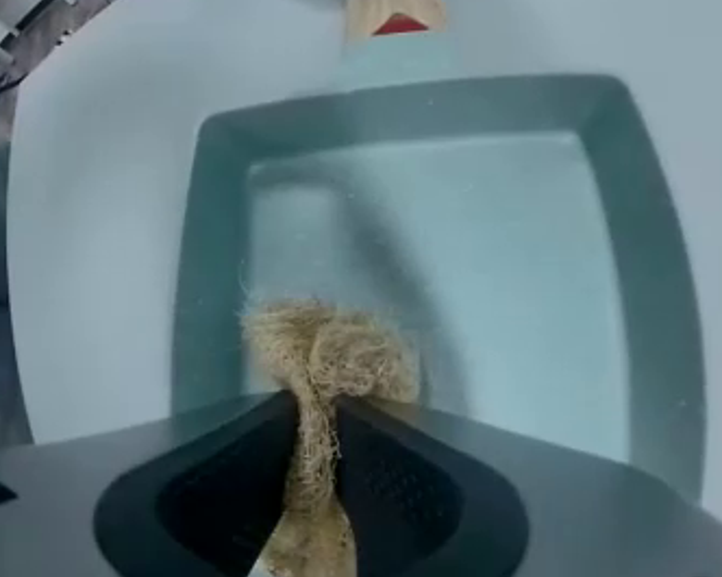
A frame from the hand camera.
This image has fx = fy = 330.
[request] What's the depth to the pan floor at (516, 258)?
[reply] 11.6 centimetres
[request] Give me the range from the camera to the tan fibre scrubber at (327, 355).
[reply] 11.2 centimetres
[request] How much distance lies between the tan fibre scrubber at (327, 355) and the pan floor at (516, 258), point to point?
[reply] 7.6 centimetres
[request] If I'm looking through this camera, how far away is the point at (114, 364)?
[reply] 13.5 centimetres
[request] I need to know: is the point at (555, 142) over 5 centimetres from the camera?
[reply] yes
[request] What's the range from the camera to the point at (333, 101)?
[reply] 9.9 centimetres
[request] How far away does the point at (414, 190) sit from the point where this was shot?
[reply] 12.3 centimetres
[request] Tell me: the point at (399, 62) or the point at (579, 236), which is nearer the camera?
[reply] the point at (399, 62)
